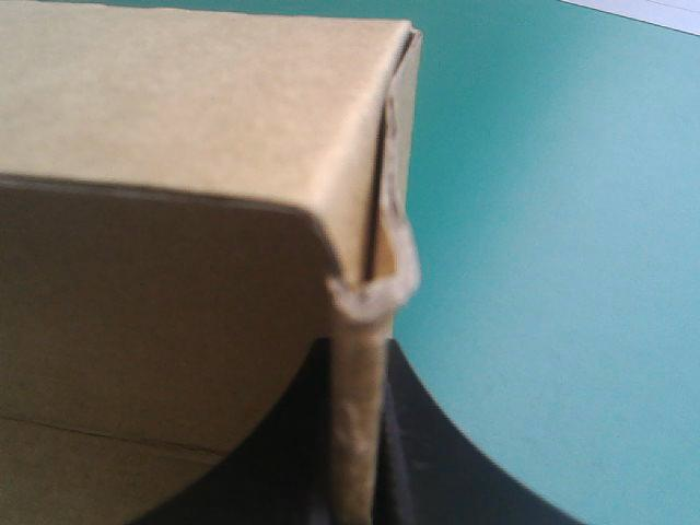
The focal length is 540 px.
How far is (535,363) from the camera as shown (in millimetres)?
247

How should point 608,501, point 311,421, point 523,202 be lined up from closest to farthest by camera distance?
point 311,421 < point 608,501 < point 523,202

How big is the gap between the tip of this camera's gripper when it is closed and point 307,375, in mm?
25

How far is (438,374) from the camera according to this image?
245 mm

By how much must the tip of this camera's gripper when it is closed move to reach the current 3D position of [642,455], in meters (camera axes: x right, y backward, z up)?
(0.119, -0.102, -0.058)

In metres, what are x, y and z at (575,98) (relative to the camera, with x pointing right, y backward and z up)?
(0.149, -0.358, 0.091)

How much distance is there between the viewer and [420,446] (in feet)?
0.26

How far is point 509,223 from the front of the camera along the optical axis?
11.64 inches

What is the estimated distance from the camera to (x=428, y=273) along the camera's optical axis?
10.92 inches

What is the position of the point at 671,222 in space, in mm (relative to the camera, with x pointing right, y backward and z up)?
(174, -295, 8)

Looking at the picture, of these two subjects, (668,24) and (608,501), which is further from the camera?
(668,24)

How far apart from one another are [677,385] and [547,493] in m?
0.08

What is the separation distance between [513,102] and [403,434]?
316 millimetres

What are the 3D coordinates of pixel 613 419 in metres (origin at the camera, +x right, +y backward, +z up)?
(0.113, -0.233, -0.078)

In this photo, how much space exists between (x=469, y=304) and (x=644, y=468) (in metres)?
0.10

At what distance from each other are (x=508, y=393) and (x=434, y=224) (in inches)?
3.85

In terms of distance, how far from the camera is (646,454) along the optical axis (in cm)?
22.4

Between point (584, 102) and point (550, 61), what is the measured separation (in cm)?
4.5

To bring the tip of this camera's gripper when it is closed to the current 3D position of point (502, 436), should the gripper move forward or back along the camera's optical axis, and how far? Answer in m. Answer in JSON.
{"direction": "forward", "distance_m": 0.106}

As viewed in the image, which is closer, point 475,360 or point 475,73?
point 475,360

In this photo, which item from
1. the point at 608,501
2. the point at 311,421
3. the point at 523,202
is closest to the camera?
the point at 311,421

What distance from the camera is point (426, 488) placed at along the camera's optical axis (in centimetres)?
6.7

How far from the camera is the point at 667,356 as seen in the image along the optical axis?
0.819ft

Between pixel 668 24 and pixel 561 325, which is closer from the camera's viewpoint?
pixel 561 325

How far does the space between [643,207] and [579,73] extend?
119mm

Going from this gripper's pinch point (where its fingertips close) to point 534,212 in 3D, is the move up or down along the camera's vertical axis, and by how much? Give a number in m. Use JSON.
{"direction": "up", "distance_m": 0.046}

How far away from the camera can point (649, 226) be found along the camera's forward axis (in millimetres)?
294
